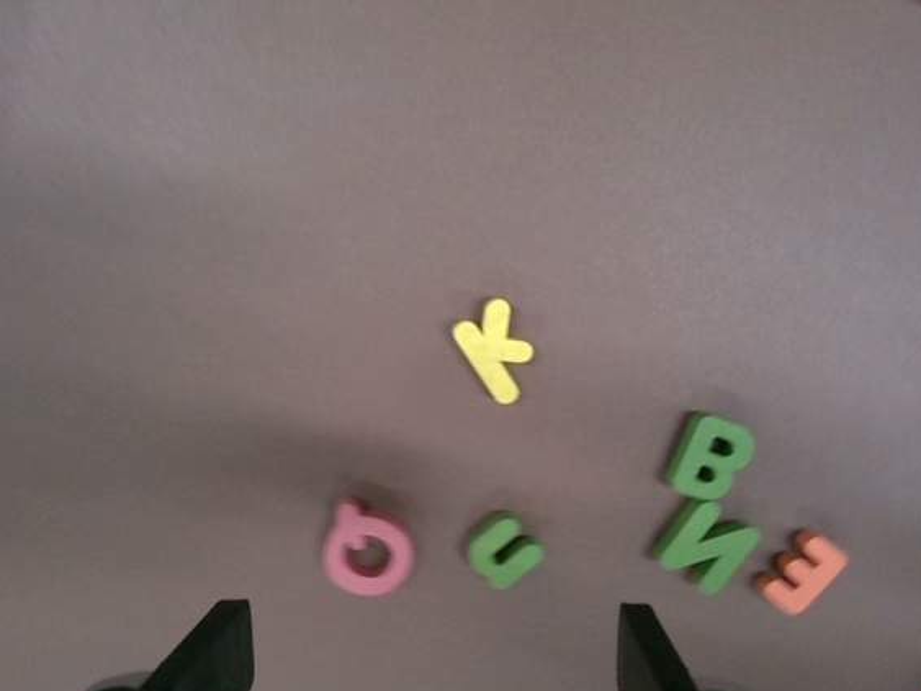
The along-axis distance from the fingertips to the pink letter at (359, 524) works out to 2.8in.
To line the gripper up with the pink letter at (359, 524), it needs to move 1.3in to the left.
